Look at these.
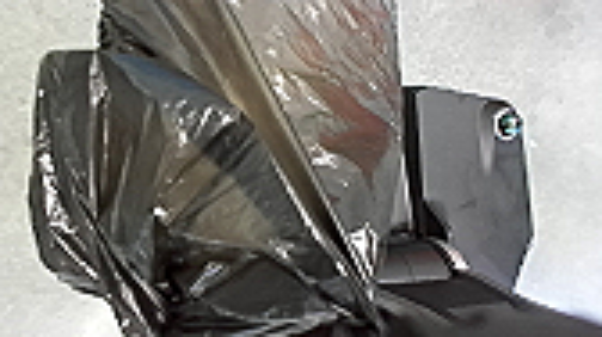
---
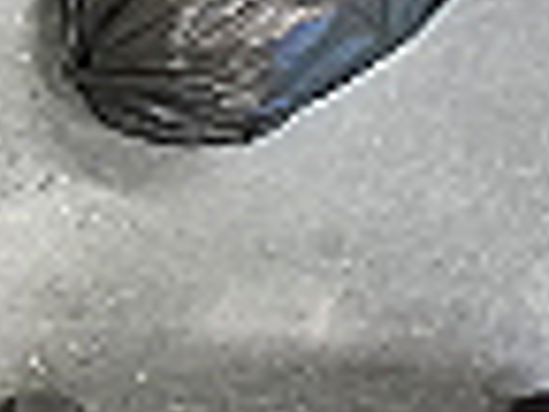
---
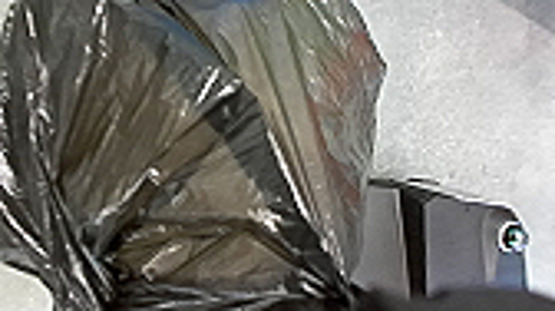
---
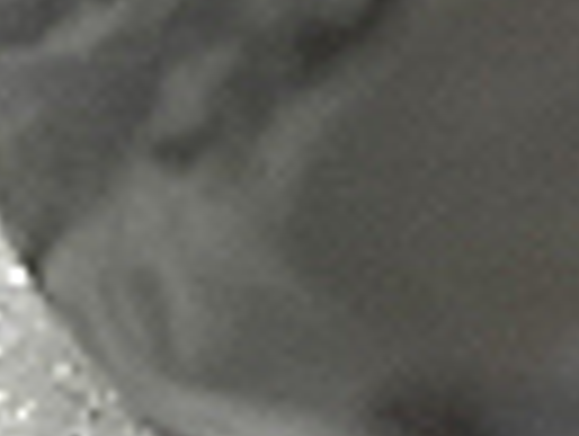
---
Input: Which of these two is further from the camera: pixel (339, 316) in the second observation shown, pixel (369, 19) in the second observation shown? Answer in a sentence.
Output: Pixel (339, 316) in the second observation shown is more distant.
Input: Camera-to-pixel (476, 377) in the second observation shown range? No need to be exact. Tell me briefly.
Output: Roughly 85 cm.
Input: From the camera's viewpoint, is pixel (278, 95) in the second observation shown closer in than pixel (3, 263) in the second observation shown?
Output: yes
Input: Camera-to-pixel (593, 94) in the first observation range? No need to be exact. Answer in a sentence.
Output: It's about 109 cm away.
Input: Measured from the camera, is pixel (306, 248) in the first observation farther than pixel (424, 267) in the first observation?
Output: no
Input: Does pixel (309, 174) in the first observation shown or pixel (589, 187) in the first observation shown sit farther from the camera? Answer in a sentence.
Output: Pixel (589, 187) in the first observation shown is further.
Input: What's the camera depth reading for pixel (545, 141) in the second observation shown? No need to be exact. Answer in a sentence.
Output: It's 88 cm away.
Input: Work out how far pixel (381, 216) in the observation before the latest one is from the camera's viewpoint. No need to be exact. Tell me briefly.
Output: 51 cm from the camera.
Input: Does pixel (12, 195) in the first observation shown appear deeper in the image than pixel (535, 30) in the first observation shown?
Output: no
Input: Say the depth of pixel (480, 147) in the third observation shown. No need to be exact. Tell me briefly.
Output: Close to 93 cm.
